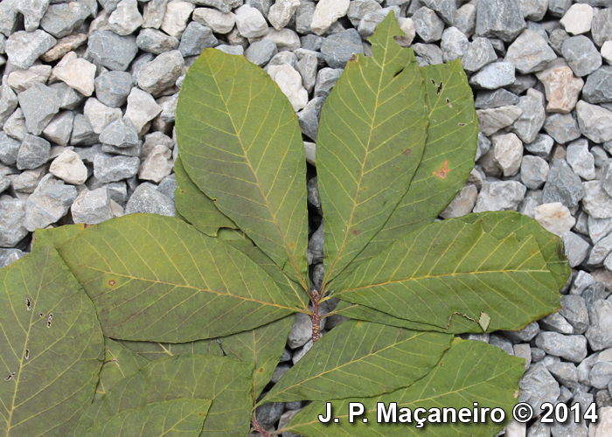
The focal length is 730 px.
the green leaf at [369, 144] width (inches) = 2.1
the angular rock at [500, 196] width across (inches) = 0.6
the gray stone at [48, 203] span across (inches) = 0.8
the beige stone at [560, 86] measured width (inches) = 0.9
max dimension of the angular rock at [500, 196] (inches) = 1.1
